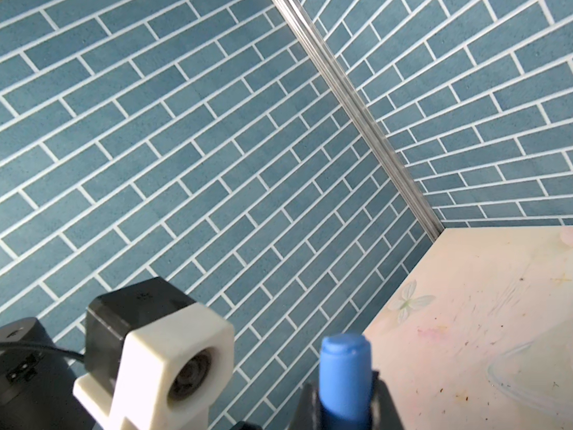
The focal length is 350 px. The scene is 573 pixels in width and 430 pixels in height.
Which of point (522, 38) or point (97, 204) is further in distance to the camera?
point (97, 204)

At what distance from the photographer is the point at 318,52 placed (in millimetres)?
767

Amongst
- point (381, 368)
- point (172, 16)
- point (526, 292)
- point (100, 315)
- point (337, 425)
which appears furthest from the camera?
point (172, 16)

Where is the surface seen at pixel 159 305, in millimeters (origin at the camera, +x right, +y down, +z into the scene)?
(-45, 31, 139)

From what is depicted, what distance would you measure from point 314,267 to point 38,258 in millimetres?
474

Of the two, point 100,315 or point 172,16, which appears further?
point 172,16

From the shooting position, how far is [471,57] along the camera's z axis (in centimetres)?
49.9

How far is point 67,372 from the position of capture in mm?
183

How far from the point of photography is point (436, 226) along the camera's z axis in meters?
0.83

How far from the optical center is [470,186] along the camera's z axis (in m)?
0.67

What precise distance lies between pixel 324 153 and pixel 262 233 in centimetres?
21.7

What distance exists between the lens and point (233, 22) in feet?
2.40

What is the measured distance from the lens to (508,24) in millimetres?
426

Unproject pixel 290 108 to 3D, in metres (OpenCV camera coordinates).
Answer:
(0.015, -0.217, 0.761)

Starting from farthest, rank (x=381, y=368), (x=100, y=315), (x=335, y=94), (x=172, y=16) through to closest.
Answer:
(x=335, y=94) → (x=172, y=16) → (x=381, y=368) → (x=100, y=315)

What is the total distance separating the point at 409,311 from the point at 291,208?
30.8cm

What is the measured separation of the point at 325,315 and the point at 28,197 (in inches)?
22.00

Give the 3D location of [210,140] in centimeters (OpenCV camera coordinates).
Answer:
(-14.1, -13.6, 70.8)

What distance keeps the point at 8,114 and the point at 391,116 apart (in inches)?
26.52

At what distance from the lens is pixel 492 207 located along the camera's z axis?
0.66 metres

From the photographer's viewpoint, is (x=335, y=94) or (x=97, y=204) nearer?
(x=97, y=204)

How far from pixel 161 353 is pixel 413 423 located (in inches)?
18.71

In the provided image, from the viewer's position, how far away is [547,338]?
41.6cm
